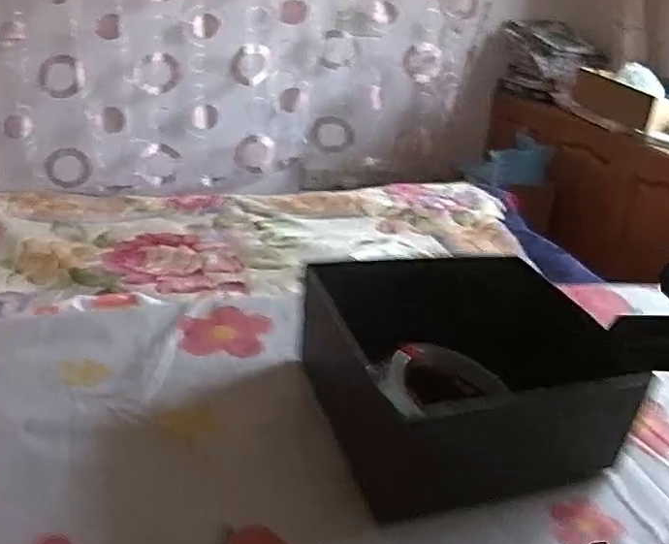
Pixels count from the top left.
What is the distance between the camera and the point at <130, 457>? Around 24 cm.
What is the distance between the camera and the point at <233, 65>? Around 196 cm.
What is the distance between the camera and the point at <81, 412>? Around 27 cm.
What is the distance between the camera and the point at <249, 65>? Around 198 cm.
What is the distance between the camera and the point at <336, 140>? Around 218 cm.
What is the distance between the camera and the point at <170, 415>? Around 27 cm.
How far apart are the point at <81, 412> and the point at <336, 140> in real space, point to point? Around 200 cm.
